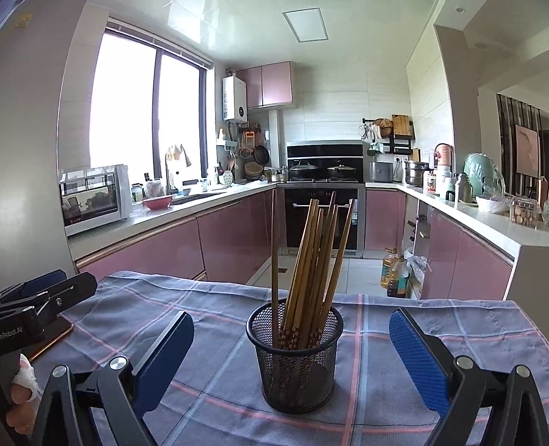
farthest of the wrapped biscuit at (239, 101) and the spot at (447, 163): Not in frame.
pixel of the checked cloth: (387, 438)
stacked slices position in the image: Not in this picture.
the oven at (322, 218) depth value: 0.266 m.
